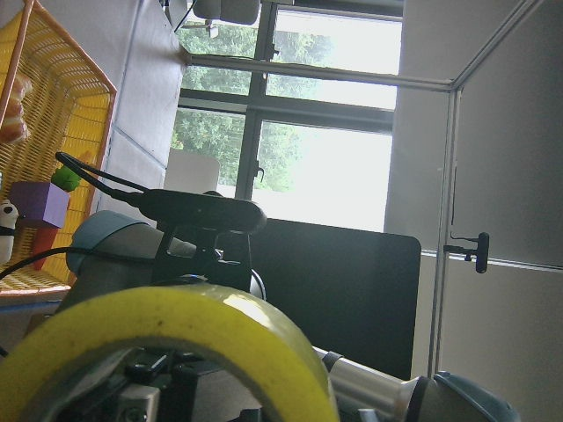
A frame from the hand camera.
Give an estimate of the distance between the spot at [158, 403] and the spot at [183, 216]. (Unit: inches) Straight line: 6.0 in.
farther from camera: the spot at [183, 216] or the spot at [46, 166]? I'd go with the spot at [46, 166].
Judging from the image, how far is the spot at [96, 321] from the spot at [160, 337]? (Unit: inches) Approximately 0.9 in.
does the spot at [158, 403] sit further than 10 in away from the lens
Answer yes or no. No.
closer one? the spot at [448, 219] / the spot at [150, 196] The spot at [150, 196], I think.
What's the range from the camera to the spot at [160, 337]? (Unit: inches) I'd say 5.1 in.
what is distance of the spot at [96, 321] to the camera
(Unit: inches) About 5.2 in from the camera.
